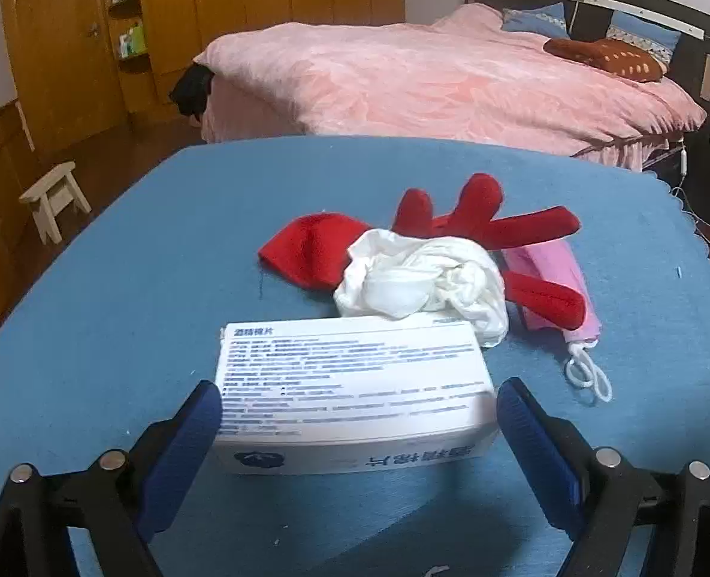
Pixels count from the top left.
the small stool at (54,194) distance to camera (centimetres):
118
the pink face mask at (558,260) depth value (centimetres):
18
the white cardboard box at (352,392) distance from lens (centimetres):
12
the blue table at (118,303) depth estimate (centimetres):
21
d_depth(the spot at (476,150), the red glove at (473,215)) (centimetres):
20
